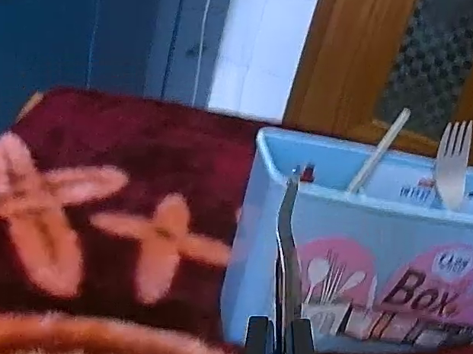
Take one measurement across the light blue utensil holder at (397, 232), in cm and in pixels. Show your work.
Actual span ≈ 12.4 cm
Edges: (361, 352), (399, 153)
Span in the image = √((399 − 361)² + (352 − 153)²) = 203 px
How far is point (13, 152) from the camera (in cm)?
34.0
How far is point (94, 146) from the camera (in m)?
0.389
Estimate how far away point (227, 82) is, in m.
1.678
